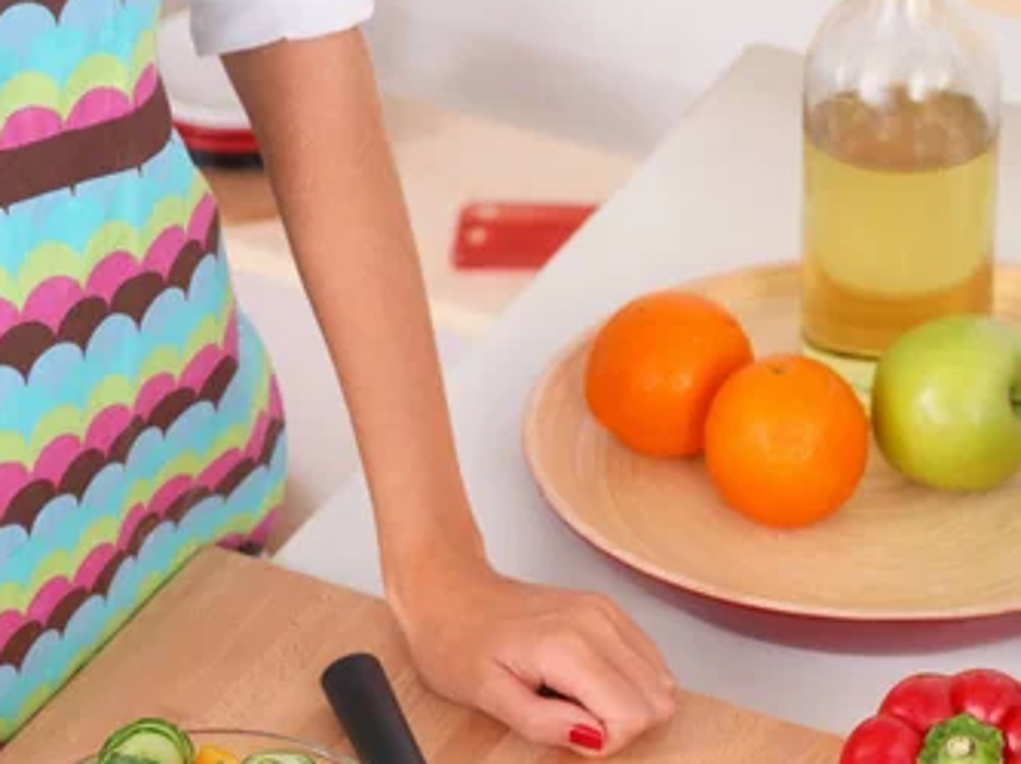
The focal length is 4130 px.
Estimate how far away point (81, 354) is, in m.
1.949
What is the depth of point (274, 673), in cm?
192.3
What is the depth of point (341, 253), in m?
2.048
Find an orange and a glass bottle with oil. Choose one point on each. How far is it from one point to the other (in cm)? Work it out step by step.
Orange: pixel (663, 372), depth ~ 203.4 cm
Glass bottle with oil: pixel (899, 127), depth ~ 206.0 cm
Difference across the image ~ 17.1 cm
Depth difference = 206.0 - 203.4 = 2.6 cm
Distance = sqrt(difference across the image**2 + depth difference**2) = sqrt(17.1**2 + 2.6**2) = 17.3 cm
